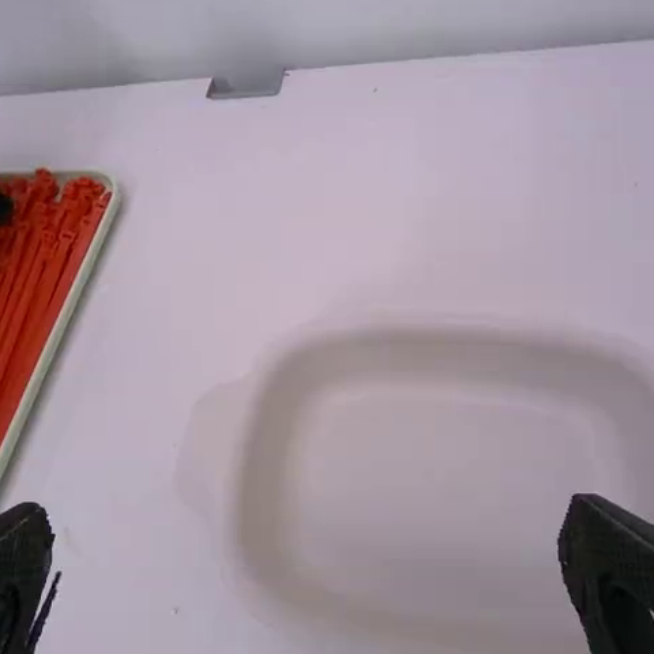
In the photo, the dish near (453, 348) is found to the right of the gripper.
The distance from the camera to the dish near (453, 348) is 26.3 cm.
